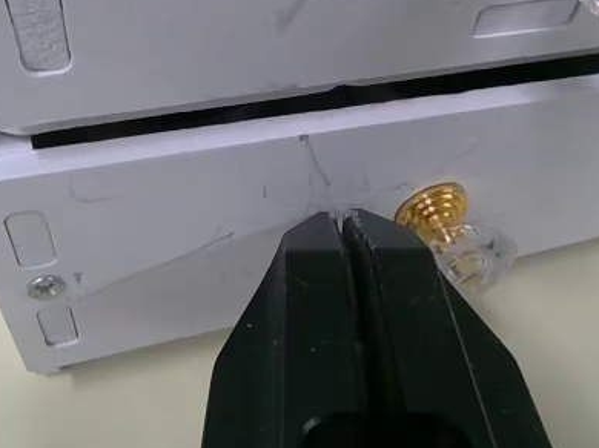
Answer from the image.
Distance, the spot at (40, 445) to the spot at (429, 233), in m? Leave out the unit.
0.08

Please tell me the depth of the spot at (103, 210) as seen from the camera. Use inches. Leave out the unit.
3

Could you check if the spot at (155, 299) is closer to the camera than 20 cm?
yes

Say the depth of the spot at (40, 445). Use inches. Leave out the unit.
5

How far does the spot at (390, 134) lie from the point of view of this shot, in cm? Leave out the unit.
9

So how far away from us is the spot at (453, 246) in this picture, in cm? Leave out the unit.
11

